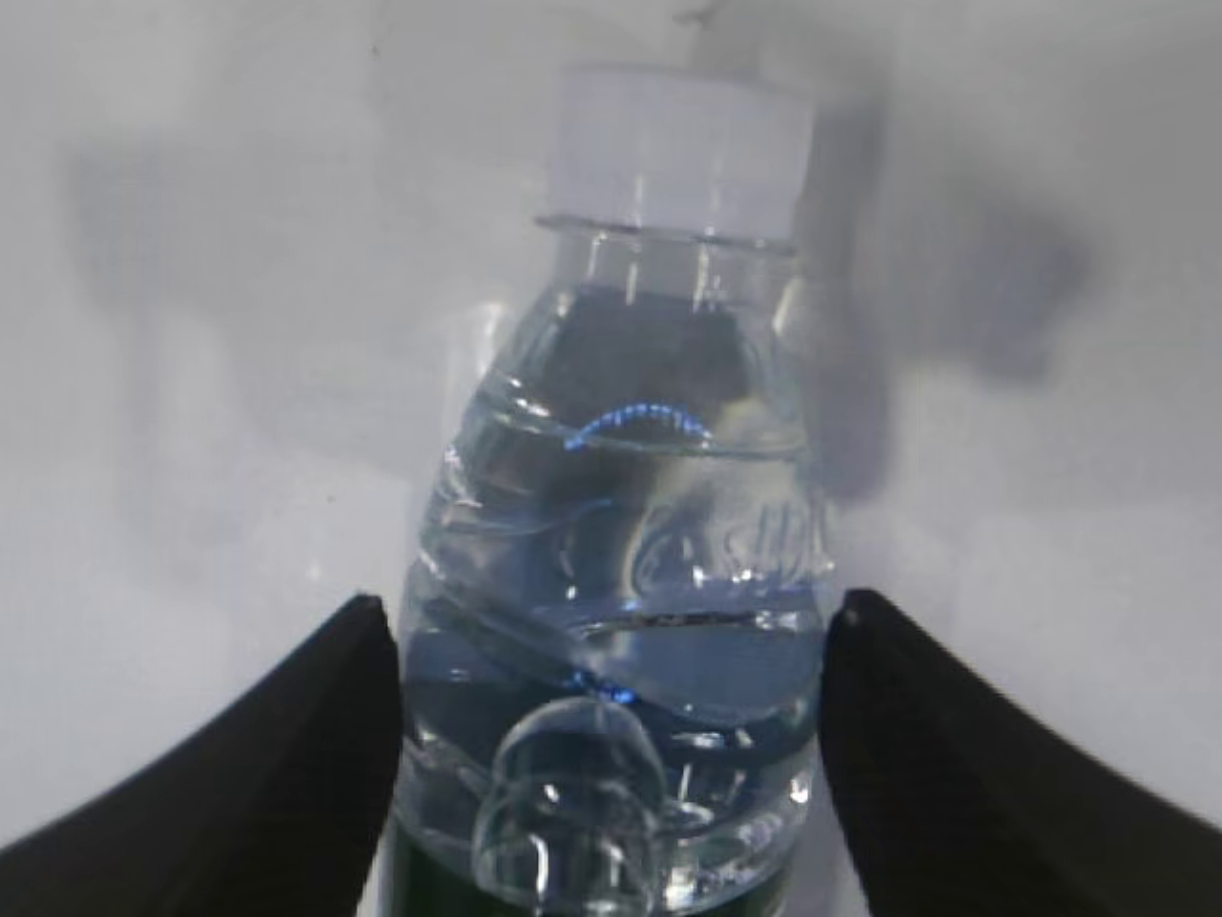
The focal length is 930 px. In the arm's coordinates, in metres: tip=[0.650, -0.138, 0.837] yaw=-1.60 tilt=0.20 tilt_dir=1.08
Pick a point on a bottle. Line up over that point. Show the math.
Bottle: pixel (613, 625)
Spot straight below the gripper: (604, 617)
Gap right in the picture ≈ 0.001 m
Gap up in the picture ≈ 0.000 m
Picture right, in the arm's axes = (cos(yaw), sin(yaw)) = (cos(-1.60), sin(-1.60)) = (-0.029, -1.000)
Picture up, in the arm's axes = (-sin(yaw), cos(yaw)) = (1.000, -0.029)
Move = gap right × picture right + gap up × picture up = 0.001 × (-0.029, -1.000) + 0.000 × (1.000, -0.029) = (0.000, -0.001) m
Target = tip + move = (0.650, -0.138) + (0.000, -0.001) = (0.650, -0.139) m
Distance to move = √(0.000² + (-0.001)²) = 0.001 m
Lined up before moving (within 0.02 m)? 0.001 < 0.02, so yes
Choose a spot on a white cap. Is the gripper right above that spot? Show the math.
White cap: pixel (680, 151)
Spot straight below the gripper: (604, 617)
Gap right in the picture ≈ 0.004 m
Gap up in the picture ≈ 0.055 m
Picture right, in the arm's axes = (cos(yaw), sin(yaw)) = (cos(-1.60), sin(-1.60)) = (-0.029, -1.000)
Picture up, in the arm's axes = (-sin(yaw), cos(yaw)) = (1.000, -0.029)
Move = gap right × picture right + gap up × picture up = 0.004 × (-0.029, -1.000) + 0.055 × (1.000, -0.029) = (0.055, -0.006) m
Target = tip + move = (0.650, -0.138) + (0.055, -0.006) = (0.705, -0.144) m
Distance to move = √(0.055² + (-0.006)²) = 0.055 m
Lined up (within 0.02 m)? 0.055 ≥ 0.02, so no
